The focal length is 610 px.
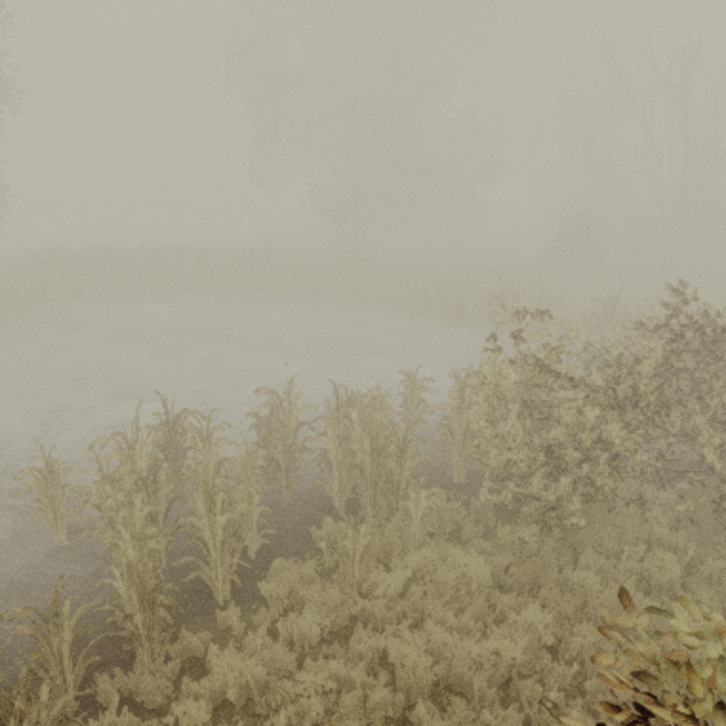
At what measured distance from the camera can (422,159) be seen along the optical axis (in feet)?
108

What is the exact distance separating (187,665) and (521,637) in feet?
12.0

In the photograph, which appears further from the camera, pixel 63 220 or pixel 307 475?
pixel 63 220

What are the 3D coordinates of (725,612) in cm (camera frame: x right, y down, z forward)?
(449, 312, 782)

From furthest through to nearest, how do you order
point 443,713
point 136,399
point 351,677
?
point 136,399 > point 351,677 > point 443,713

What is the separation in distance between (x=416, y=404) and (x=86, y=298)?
58.4 feet

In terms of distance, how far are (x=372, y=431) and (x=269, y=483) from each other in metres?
2.58

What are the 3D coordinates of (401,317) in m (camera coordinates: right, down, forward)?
(1.34, -1.66, 22.73)

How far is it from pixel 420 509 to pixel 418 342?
11501mm

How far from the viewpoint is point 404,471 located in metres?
9.01

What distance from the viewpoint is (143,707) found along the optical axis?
238 inches

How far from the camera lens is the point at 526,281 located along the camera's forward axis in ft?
66.7

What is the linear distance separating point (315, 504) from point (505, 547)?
10.4ft

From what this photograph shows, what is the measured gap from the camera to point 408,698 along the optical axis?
624 centimetres

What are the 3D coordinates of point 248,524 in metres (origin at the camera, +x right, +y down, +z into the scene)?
(-1.59, 2.24, 8.24)

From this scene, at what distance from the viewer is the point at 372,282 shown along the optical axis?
78.0ft

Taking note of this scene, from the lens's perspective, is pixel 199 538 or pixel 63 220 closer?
pixel 199 538

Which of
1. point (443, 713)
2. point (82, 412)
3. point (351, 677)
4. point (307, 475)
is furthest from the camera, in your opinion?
point (82, 412)

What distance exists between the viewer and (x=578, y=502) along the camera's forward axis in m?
8.23

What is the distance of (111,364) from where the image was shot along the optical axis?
16.8 metres

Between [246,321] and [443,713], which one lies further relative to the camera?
[246,321]
